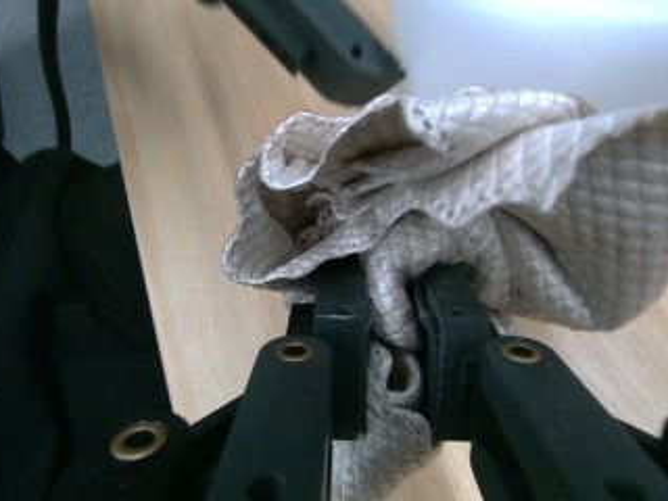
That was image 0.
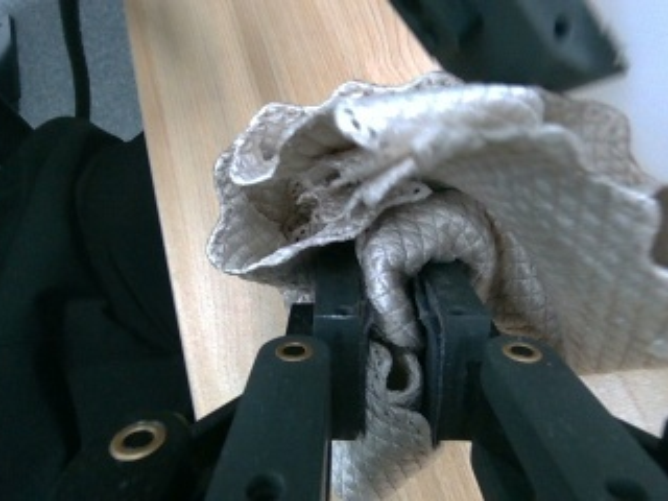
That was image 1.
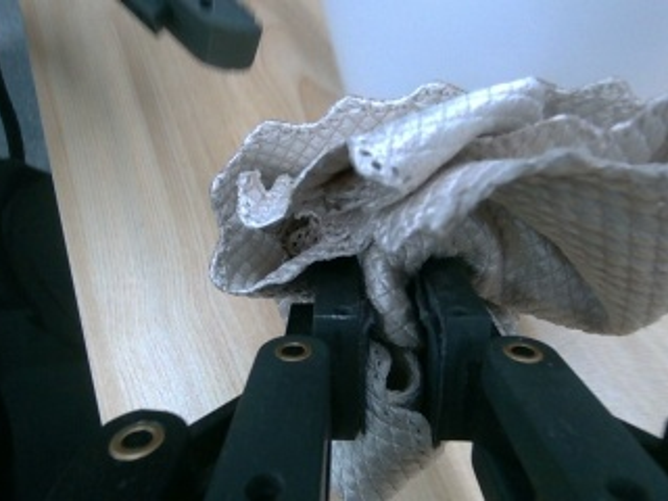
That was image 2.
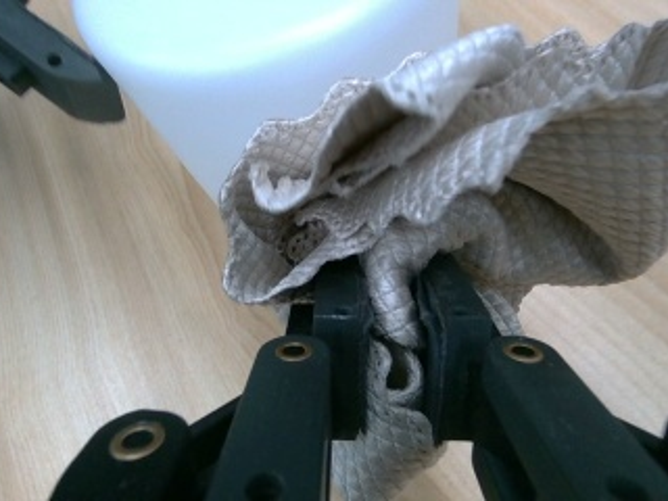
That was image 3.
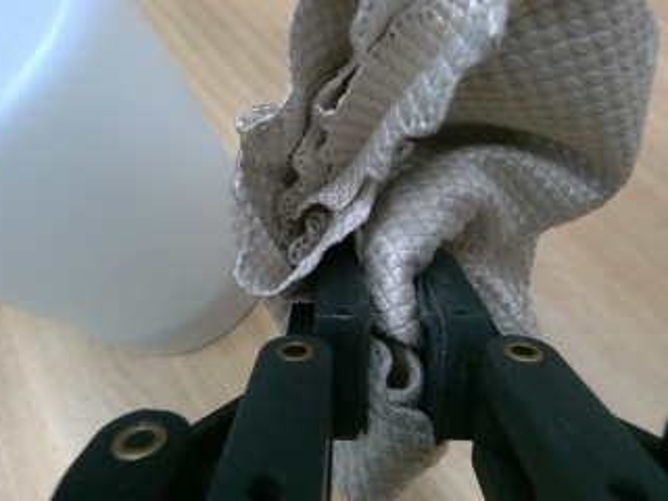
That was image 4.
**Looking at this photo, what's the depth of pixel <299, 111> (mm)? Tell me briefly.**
Its depth is about 85 mm.

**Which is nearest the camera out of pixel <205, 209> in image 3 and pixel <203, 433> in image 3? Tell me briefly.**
Pixel <203, 433> in image 3 is closest.

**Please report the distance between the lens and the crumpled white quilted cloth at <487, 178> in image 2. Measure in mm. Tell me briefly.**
74 mm.

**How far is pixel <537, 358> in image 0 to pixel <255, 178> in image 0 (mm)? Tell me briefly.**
Around 58 mm.

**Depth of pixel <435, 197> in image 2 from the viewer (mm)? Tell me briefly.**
It's about 78 mm away.

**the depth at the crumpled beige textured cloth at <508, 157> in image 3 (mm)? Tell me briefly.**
That's 71 mm.

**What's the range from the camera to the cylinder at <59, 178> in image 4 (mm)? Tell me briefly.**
94 mm from the camera.

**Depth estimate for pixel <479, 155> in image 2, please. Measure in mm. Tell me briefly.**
I'd say 79 mm.

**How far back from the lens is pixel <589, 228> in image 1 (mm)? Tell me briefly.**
Estimated at 73 mm.

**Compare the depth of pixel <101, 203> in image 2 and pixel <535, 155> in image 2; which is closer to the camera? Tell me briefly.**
Pixel <535, 155> in image 2, it seems.

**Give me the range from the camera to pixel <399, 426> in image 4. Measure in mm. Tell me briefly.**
About 80 mm.

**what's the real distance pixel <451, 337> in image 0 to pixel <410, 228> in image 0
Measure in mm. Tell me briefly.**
Looks like 23 mm.

